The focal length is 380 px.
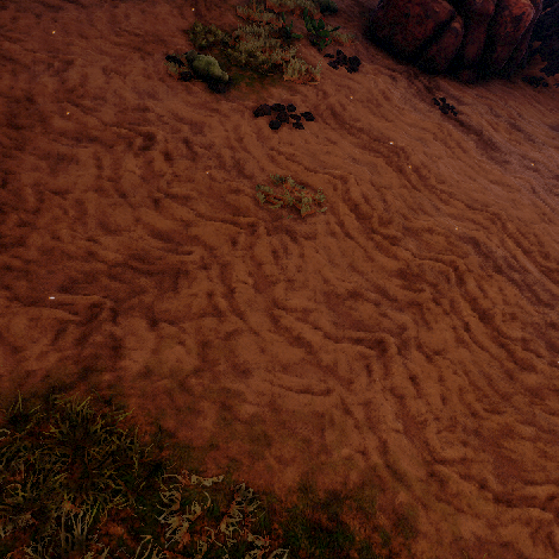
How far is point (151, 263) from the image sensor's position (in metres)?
2.70

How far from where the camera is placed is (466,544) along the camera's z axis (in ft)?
6.99

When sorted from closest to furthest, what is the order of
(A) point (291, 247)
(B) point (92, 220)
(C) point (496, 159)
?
(B) point (92, 220) → (A) point (291, 247) → (C) point (496, 159)

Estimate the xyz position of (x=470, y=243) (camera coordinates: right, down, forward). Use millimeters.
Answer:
(1993, -381, 3974)

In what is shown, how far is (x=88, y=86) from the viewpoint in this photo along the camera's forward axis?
3762 mm

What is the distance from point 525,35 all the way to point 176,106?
8.00 meters

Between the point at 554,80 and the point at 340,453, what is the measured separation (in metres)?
10.5

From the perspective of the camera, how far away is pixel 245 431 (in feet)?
7.05

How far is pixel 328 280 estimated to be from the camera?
121 inches

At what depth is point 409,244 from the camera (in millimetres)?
3648

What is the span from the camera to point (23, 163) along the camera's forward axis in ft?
9.59

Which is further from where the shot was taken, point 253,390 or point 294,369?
point 294,369

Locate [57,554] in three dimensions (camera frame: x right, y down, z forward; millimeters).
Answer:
(-946, 1174, 1637)

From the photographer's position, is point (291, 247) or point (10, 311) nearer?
point (10, 311)

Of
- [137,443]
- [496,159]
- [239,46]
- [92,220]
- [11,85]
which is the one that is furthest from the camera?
[496,159]

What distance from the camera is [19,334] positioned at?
2.13 metres

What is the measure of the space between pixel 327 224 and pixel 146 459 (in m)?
2.40

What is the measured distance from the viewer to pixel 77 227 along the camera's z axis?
2.70 metres

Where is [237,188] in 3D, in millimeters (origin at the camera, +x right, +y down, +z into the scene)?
(-383, -829, 3445)

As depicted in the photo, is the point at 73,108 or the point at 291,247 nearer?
the point at 291,247

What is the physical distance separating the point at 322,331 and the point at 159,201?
1665 millimetres

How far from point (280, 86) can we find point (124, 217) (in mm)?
3173

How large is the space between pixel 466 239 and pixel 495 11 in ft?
18.5
